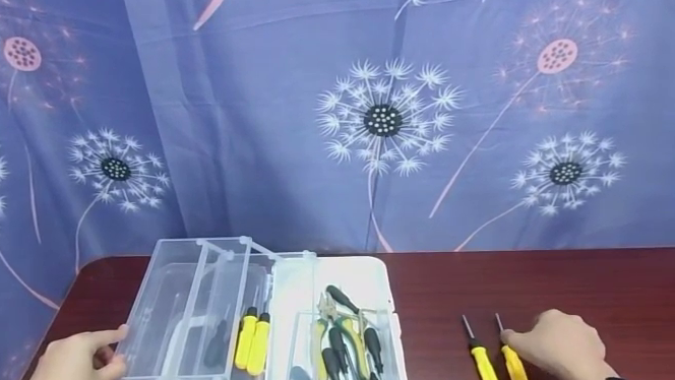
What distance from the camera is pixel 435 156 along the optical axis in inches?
26.49

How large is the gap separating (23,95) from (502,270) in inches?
27.87

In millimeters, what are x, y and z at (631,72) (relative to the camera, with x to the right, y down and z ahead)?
(336, -146, 616)

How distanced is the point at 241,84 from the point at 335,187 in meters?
0.21

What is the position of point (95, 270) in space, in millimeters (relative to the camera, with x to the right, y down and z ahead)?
(-382, 138, 726)

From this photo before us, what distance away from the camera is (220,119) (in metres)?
0.61

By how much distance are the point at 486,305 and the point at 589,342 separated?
0.621ft

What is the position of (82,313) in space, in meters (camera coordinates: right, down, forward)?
(-0.376, 0.200, 0.669)

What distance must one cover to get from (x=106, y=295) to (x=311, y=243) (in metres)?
0.33

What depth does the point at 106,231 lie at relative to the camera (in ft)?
2.38

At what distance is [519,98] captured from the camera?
63.5cm

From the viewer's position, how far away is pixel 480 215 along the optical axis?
73.9 centimetres

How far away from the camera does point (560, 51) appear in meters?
0.60

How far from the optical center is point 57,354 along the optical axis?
1.281 ft

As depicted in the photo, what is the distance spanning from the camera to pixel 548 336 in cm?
50.4

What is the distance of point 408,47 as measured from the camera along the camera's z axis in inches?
22.41

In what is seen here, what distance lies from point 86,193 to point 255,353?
1.245 ft

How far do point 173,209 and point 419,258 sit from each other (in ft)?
1.31
